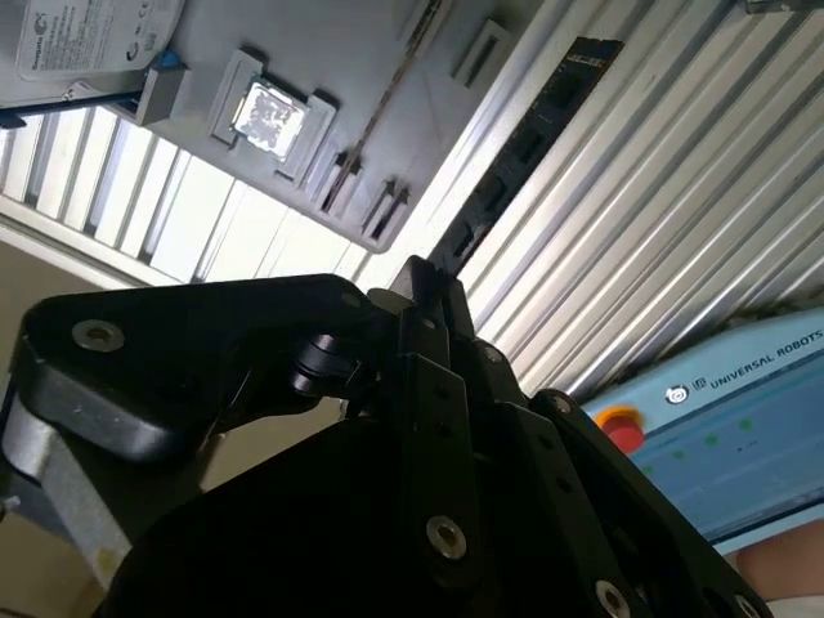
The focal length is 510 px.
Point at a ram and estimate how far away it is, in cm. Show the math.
Position in the image: (522, 147)
Edges: (439, 267), (601, 40)
Span in pixels = sqrt((601 - 439)^2 + (267 - 40)^2) = 279 px
Physical span ≈ 7.4 cm
Distance from the camera = focal length * physical span / span in pixels = 510 * 7.4 / 279 = 13.5 cm
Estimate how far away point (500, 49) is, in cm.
27.4
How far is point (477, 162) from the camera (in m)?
0.33
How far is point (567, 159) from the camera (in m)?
0.33
